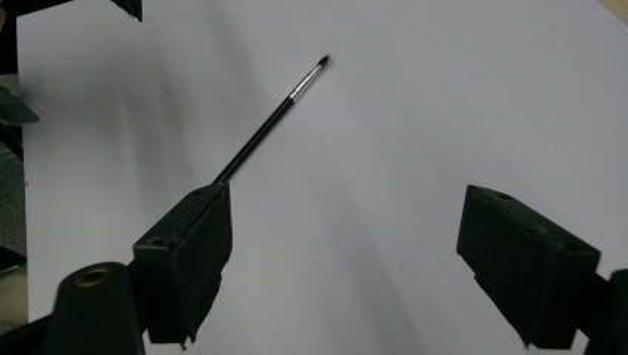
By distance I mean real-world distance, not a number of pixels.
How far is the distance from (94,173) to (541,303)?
0.944 feet

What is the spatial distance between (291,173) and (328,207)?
0.04m

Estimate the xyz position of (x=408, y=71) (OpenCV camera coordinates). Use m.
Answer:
(0.079, -0.089, 0.270)

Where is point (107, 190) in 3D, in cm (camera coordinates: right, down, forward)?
(-15.7, 1.0, 24.4)

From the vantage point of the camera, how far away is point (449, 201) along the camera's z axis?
8.68 inches

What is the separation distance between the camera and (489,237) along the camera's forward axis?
85 mm

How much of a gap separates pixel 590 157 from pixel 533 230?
214 mm

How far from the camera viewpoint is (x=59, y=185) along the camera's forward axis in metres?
0.25

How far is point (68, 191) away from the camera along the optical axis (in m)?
0.24

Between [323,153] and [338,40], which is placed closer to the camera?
[323,153]

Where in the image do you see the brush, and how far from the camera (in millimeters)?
(270, 122), 255 millimeters

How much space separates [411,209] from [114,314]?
19.5cm

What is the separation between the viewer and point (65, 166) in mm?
254

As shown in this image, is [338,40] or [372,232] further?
[338,40]

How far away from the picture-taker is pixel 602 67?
0.26 meters

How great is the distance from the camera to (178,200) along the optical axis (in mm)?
236

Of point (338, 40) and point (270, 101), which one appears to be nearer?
point (270, 101)

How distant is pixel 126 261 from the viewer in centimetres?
22.0
